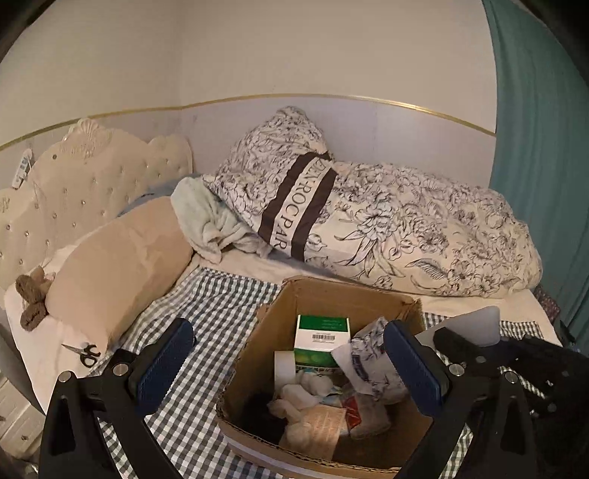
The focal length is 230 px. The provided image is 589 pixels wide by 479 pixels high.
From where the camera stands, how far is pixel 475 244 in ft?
1.850

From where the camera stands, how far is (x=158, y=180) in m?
1.250

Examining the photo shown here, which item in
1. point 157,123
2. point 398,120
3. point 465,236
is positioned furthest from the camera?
point 157,123

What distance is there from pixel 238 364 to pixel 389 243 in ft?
1.539

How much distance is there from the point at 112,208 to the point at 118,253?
2.415 feet

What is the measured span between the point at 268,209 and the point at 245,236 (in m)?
0.147

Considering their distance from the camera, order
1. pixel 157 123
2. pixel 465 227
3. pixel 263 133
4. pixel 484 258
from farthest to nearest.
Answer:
pixel 157 123 → pixel 263 133 → pixel 465 227 → pixel 484 258

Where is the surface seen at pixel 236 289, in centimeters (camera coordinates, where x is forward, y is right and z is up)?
(56.1, -14.5, -12.5)

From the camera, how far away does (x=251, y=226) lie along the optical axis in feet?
2.035

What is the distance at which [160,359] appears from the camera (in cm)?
7.1

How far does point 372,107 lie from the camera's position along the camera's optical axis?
105.8 cm

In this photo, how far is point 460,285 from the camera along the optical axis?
516 mm

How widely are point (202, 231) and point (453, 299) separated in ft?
2.514

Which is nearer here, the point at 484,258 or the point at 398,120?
the point at 484,258

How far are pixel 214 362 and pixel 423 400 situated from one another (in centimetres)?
40.4

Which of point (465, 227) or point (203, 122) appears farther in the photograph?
point (203, 122)

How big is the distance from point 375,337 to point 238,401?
0.207 meters

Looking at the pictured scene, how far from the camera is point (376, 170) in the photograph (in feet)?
2.630

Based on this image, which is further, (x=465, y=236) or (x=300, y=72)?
(x=300, y=72)

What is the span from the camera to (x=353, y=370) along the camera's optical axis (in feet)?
0.915

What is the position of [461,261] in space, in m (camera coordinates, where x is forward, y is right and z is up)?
(0.531, 0.473, -0.054)

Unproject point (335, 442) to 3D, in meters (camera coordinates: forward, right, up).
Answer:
(0.209, 0.056, -0.258)

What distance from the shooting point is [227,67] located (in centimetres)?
118.8
